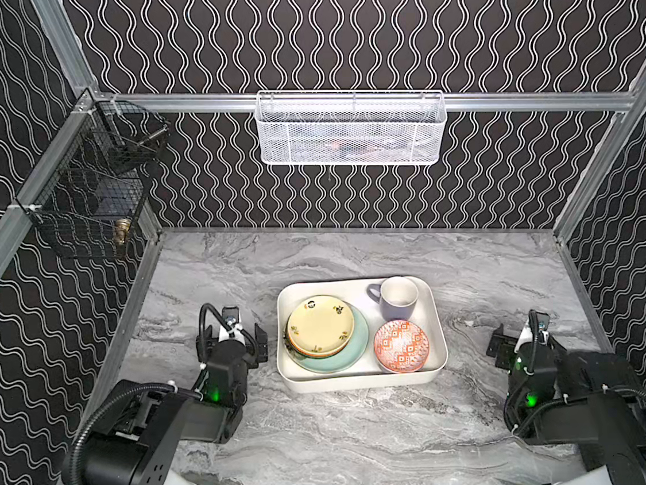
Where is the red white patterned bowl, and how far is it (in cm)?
(401, 345), 94.8 cm
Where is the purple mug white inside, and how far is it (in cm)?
(397, 296), 105.1 cm
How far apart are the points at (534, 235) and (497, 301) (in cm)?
27.9
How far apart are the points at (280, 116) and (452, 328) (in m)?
0.631
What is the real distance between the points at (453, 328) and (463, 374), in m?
0.119
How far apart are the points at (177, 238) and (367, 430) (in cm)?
74.9
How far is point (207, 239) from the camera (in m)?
1.205
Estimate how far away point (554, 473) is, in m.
0.831
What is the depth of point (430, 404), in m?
0.910
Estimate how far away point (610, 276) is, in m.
1.043
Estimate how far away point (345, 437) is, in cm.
86.6
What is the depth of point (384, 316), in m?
1.040
